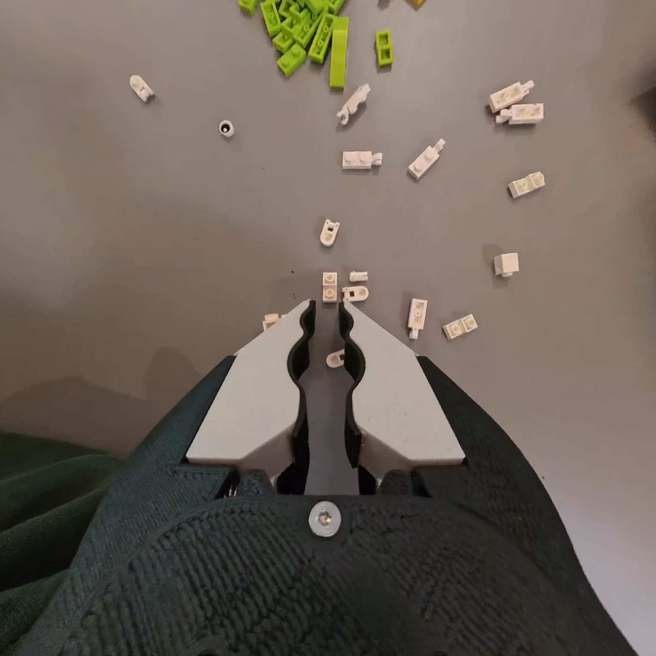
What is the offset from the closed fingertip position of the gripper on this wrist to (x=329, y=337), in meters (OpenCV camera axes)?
(0.001, 0.019, 0.006)

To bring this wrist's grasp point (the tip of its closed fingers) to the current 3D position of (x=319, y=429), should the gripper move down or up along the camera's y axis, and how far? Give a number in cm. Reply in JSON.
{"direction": "down", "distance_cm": 7.3}

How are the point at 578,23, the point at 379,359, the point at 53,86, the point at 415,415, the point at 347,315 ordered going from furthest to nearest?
the point at 53,86
the point at 578,23
the point at 347,315
the point at 379,359
the point at 415,415

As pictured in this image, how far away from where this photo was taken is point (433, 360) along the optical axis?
15.6 cm

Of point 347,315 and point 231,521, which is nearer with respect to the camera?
point 231,521

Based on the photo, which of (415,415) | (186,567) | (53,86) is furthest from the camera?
(53,86)

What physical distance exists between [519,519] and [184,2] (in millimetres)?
281

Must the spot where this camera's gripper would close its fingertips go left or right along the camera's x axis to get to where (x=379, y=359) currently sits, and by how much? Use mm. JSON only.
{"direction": "right", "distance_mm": 18}

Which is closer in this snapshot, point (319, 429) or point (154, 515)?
point (154, 515)

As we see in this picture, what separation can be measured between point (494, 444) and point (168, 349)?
170 millimetres

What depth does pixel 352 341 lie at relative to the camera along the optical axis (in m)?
0.103

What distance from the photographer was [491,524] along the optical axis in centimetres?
5.3

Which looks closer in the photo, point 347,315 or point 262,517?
point 262,517

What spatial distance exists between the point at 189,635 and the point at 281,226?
0.160 m

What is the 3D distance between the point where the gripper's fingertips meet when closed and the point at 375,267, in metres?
0.035

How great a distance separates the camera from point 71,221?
0.554 ft

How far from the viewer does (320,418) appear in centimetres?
16.1

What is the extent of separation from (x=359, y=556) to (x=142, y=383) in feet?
0.558

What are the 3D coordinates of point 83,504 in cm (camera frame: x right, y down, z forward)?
(-14.4, 10.4, 16.2)

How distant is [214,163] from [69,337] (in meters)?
0.139

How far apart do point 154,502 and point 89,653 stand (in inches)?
0.84

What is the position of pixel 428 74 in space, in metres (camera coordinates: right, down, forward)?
(0.056, -0.141, 0.154)

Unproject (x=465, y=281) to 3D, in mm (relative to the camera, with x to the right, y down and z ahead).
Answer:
(77, -26, 154)

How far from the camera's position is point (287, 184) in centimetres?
16.0

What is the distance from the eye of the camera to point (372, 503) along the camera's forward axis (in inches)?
2.06

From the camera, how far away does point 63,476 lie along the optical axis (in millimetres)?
168

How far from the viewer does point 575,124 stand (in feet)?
0.488
